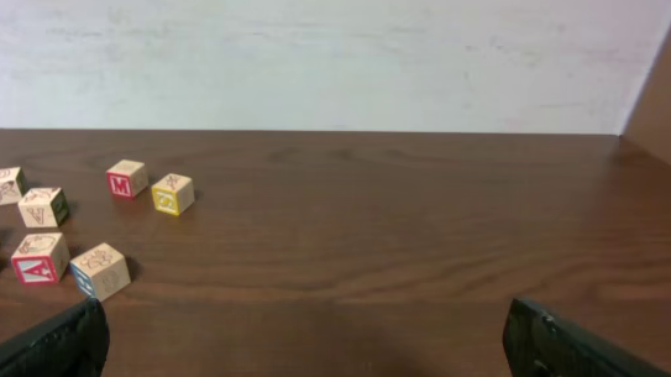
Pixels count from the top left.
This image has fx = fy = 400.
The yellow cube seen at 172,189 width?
4.1 cm
